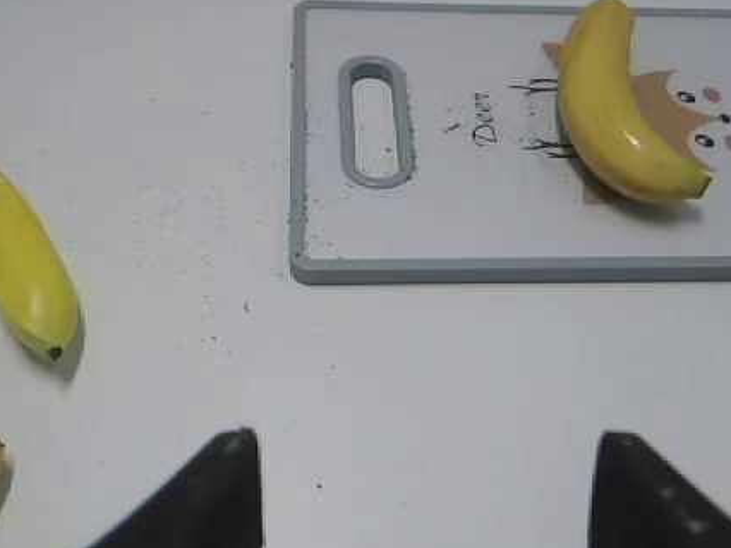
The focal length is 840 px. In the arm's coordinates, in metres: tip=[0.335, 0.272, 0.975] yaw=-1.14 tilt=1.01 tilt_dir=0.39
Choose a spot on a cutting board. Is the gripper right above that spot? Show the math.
Cutting board: pixel (424, 237)
Where the gripper would land: below the image
Gap right in the image ~ 0.018 m
Gap up in the image ~ 0.226 m
Image right, in the arm's axes = (cos(yaw), sin(yaw)) = (cos(-1.14), sin(-1.14)) = (0.418, -0.909)
Image up, in the arm's axes = (-sin(yaw), cos(yaw)) = (0.909, 0.418)
Move = gap right * image right + gap up * image up = 0.018 * (0.418, -0.909) + 0.226 * (0.909, 0.418) = (0.213, 0.078) m
Target = tip + move = (0.335, 0.272) + (0.213, 0.078) = (0.548, 0.350) m
Length of the move = sqrt(0.213**2 + 0.078**2) = 0.227 m
Lined up (within 0.02 m)? 0.227 >= 0.02, so no
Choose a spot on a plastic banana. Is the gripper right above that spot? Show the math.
Plastic banana: pixel (623, 102)
Where the gripper would land: below the image
Gap right in the image ~ 0.119 m
Gap up in the image ~ 0.293 m
Image right, in the arm's axes = (cos(yaw), sin(yaw)) = (cos(-1.14), sin(-1.14)) = (0.418, -0.909)
Image up, in the arm's axes = (-sin(yaw), cos(yaw)) = (0.909, 0.418)
Move = gap right * image right + gap up * image up = 0.119 * (0.418, -0.909) + 0.293 * (0.909, 0.418) = (0.316, 0.014) m
Target = tip + move = (0.335, 0.272) + (0.316, 0.014) = (0.651, 0.286) m
Length of the move = sqrt(0.316**2 + 0.014**2) = 0.316 m
Lined up (within 0.02 m)? 0.316 >= 0.02, so no
